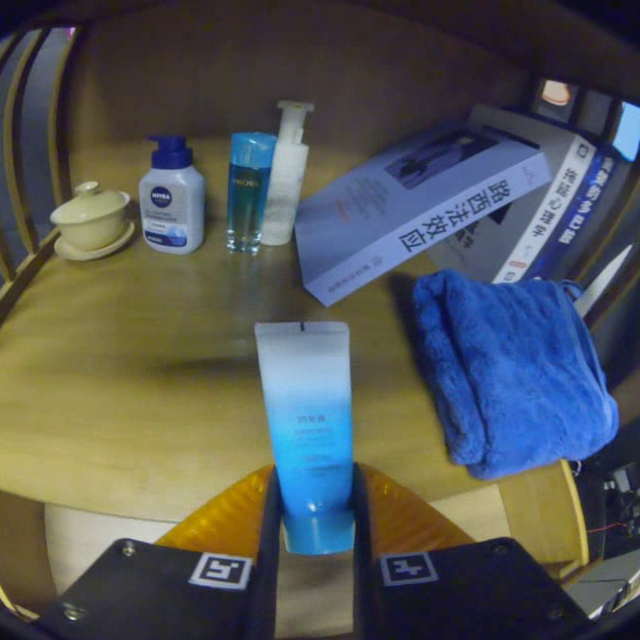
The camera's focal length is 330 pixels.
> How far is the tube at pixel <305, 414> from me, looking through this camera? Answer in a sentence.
In camera coordinates, the tube at pixel <305, 414> has a depth of 12.0 centimeters.
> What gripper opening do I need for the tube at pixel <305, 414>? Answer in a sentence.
The physical width of the tube at pixel <305, 414> comes out to 3.1 centimeters.
